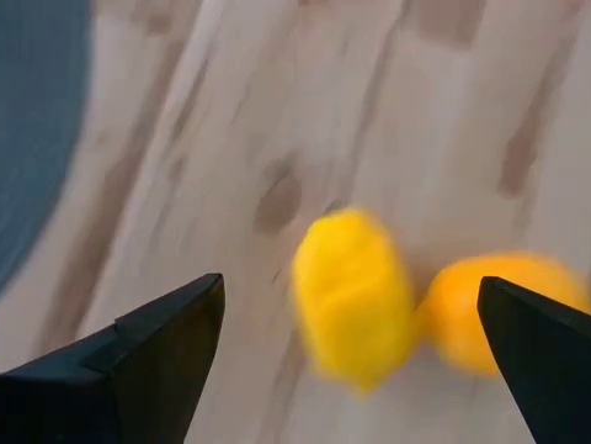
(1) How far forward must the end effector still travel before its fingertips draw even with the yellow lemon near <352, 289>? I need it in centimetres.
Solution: 2.8 centimetres in the pointing direction.
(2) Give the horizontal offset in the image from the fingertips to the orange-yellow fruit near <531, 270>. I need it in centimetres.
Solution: Roughly 6.7 centimetres right for the orange-yellow fruit near <531, 270>.
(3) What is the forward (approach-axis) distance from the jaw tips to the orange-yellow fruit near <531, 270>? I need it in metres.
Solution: 0.038 metres in the pointing direction.
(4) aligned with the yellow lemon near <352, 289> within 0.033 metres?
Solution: yes
